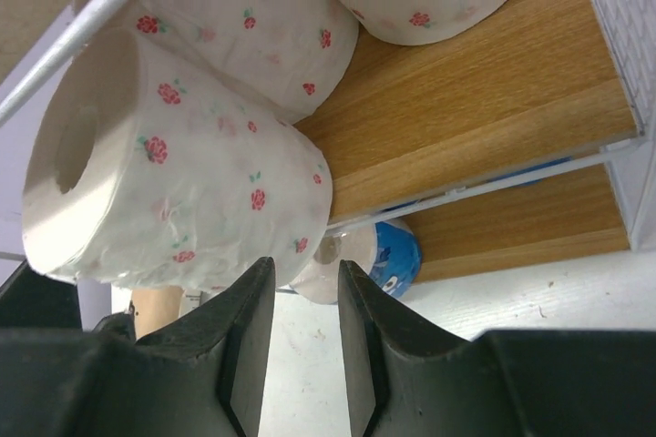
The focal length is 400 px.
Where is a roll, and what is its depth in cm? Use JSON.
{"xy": [178, 187], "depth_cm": 14.5}
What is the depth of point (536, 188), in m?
0.376
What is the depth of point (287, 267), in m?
0.196
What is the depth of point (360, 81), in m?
0.224
